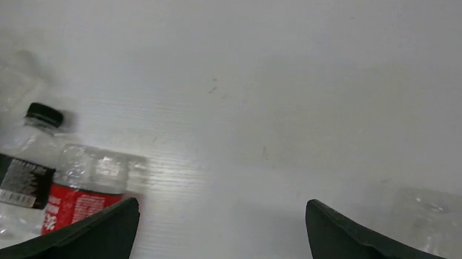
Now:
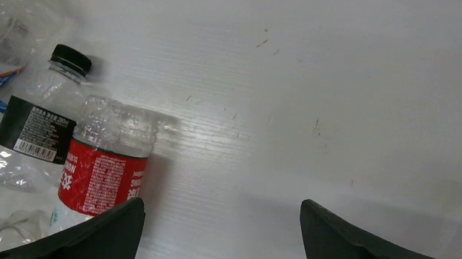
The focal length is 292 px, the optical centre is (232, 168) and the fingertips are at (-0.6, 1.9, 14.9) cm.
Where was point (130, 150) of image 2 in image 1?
[107, 188]
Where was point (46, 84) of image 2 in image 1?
[23, 138]
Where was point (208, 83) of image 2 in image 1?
[170, 126]
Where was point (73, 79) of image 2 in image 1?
[47, 132]
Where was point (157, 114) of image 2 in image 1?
[127, 155]
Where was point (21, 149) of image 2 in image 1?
[2, 199]
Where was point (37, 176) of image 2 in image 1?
[15, 223]
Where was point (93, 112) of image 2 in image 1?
[73, 158]
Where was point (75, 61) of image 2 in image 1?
[49, 115]
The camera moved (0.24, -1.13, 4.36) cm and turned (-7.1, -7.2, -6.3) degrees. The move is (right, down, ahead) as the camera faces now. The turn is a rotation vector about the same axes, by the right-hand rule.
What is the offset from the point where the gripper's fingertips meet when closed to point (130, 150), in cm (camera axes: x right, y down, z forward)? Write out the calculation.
Match in image 1: (107, 188)
Lens distortion: small
Without the rotation = (107, 188) rotated by (7.1, 7.2, 6.3) degrees = (149, 140)
Disparity in x = 149 - 130 = 19 px
Pixels from centre = 149 - 232 = -83 px
Depth = (focal length * move right - pixels from centre * move ahead) / disparity = (292 * 0.24 - (-83) * 4.36) / 19 = (70.08 - (-361.88)) / 19 = 431.96 / 19 = 22.7 cm
Right of the camera = (x - centre x) * depth / focal length = (130 - 232) * 22.7 / 292 = -7.9 cm
Down from the camera = (y - centre y) * depth / focal length = (150 - 168) * 22.7 / 292 = -1.4 cm
From the fingertips = (right, down, depth) - fingertips = (-7.9, -1.4, 22.7) - (-0.6, 1.9, 14.9) = (-7.3, -3.3, 7.8) cm
Is that point where the fingertips would close? no
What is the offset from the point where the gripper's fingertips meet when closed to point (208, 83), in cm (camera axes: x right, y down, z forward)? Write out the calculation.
Match in image 1: (170, 126)
Lens distortion: small
Without the rotation = (170, 126) rotated by (7.1, 7.2, 6.3) degrees = (213, 85)
Disparity in x = 213 - 208 = 5 px, too small to triangulate
Depth: about 26.1 cm
Right of the camera = (x - centre x) * depth / focal length = (208 - 232) * 26.1 / 292 = -2.1 cm
Down from the camera = (y - centre y) * depth / focal length = (83 - 168) * 26.1 / 292 = -7.6 cm
From the fingertips = (right, down, depth) - fingertips = (-2.1, -7.6, 26.1) - (-0.6, 1.9, 14.9) = (-1.5, -9.5, 11.2) cm
Is that point where the fingertips would close? no
